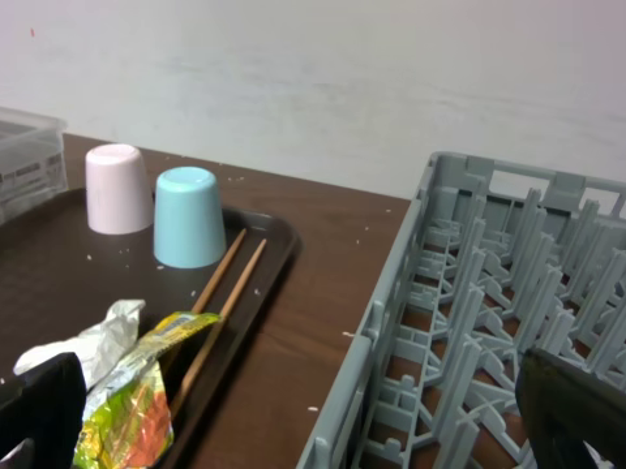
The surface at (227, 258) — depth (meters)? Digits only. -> 0.429
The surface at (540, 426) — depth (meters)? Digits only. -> 0.088
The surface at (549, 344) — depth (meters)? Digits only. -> 0.273
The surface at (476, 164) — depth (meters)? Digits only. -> 0.487
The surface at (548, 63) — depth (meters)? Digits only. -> 0.498
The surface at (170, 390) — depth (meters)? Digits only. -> 0.287
